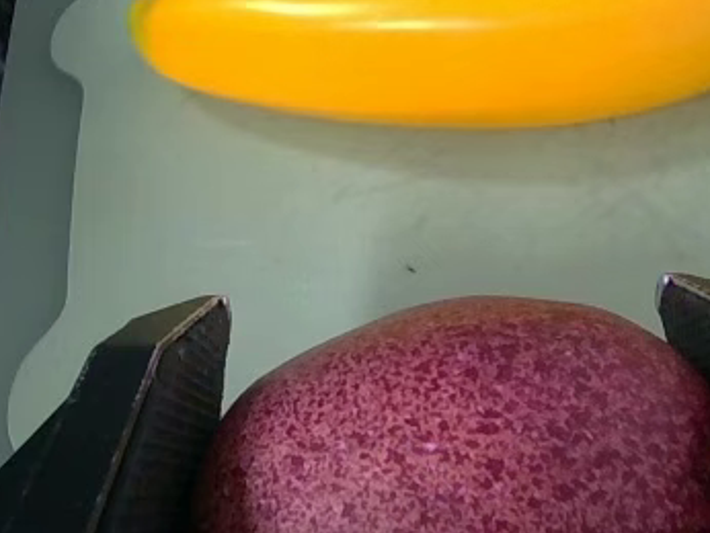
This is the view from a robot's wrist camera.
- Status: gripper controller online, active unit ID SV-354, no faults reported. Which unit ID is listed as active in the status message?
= Unit ID SV-354.
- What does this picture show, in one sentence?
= It shows a speckled reddish-purple, fruit-like object between two dark gripper jaws, with a glossy yellow-orange object beyond it on a pale surface.
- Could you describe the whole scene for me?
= A rounded, speckled purplish-red object that looks like a fruit sits between two dark gripper jaws at the bottom of the view. Behind it, a long, shiny yellow-orange object runs along the top edge. Both are on a pale grey-green surface with a few faint marks.
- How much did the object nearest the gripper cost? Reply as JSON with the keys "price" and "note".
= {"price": null, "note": "The photo doesn't show what it cost, so I can't tell."}
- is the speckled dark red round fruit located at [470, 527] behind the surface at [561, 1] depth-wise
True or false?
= False.
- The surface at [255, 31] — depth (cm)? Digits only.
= 14.5
